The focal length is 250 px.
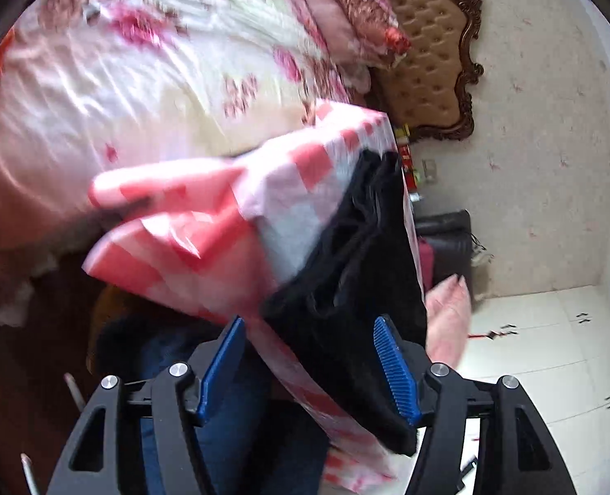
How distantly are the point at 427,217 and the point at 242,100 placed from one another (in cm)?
150.4

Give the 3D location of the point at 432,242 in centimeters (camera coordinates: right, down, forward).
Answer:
(79.3, -3.7, 143.8)

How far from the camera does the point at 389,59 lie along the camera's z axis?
3.489 feet

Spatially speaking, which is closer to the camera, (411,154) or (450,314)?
(450,314)

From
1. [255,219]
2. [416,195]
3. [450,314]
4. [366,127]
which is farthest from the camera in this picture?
[416,195]

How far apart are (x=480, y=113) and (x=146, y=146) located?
5.996ft

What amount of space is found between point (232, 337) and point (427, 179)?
181.6 centimetres

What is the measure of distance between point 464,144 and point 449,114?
0.246 meters

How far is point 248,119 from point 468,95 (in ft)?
4.997

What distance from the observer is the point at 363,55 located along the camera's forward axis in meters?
0.983

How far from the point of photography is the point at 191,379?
6.7 cm

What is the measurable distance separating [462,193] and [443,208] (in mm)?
186

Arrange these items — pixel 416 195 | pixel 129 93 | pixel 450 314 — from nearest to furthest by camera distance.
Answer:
1. pixel 129 93
2. pixel 450 314
3. pixel 416 195

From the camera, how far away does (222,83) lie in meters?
0.379

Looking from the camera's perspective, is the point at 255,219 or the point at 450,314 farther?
the point at 450,314

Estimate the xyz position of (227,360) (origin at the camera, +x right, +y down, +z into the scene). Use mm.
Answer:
(-29, 41, 84)

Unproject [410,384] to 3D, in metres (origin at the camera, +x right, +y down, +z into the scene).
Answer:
(0.033, 0.043, 0.066)

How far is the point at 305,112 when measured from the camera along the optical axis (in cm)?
65.5

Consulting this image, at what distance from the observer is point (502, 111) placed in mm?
1120

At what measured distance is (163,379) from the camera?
0.063 metres

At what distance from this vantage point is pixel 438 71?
1.150m

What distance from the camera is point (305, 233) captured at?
0.534ft

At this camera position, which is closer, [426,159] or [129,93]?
[129,93]
